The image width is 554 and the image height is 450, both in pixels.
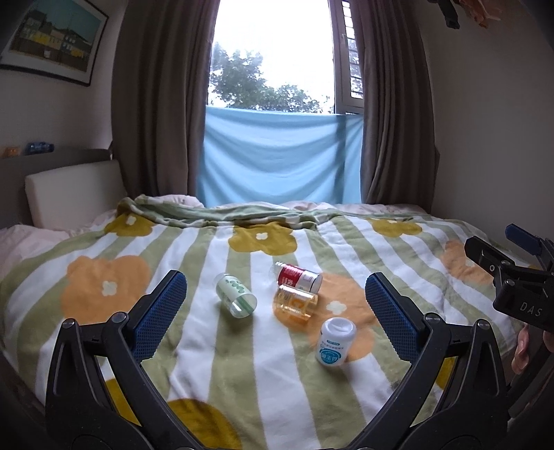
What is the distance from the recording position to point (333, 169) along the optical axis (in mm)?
1366

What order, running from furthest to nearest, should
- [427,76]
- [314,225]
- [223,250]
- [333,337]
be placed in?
[427,76] → [314,225] → [223,250] → [333,337]

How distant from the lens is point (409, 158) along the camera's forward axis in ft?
3.953

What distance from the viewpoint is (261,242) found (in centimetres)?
74.6

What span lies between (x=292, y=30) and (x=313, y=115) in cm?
67.3

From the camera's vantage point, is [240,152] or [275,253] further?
[240,152]

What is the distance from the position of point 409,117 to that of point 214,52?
1344 millimetres

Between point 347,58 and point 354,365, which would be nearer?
point 354,365

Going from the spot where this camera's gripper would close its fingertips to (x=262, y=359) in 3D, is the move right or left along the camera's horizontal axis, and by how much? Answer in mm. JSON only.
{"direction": "left", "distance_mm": 23}

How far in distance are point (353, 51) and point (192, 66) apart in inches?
42.79

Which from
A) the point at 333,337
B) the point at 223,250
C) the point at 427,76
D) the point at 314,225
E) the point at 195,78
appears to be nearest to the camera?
the point at 333,337

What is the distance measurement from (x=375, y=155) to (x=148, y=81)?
1.417 metres

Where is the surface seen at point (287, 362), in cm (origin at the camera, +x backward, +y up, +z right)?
(-29.2, -25.0, 1.9)

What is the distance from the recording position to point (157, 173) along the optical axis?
100.3 centimetres

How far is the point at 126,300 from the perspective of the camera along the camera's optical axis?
14.64 inches

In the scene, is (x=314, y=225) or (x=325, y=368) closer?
(x=325, y=368)

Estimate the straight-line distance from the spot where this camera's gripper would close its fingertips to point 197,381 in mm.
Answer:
278

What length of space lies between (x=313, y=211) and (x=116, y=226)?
0.837 m

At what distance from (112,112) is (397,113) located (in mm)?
1749

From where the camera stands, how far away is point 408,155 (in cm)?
119.9

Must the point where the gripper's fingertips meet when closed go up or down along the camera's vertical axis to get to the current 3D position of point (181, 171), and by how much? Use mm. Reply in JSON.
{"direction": "up", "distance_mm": 254}

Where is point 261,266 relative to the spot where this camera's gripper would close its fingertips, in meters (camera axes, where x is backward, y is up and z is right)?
(-0.475, -0.121, -0.043)

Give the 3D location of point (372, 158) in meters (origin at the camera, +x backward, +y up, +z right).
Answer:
(-1.212, 0.334, 0.596)

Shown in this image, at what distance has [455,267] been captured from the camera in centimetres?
52.0

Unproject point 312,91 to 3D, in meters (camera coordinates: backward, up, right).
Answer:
(-1.239, 0.793, 0.239)

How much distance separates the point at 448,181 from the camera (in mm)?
1062

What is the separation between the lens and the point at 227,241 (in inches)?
28.40
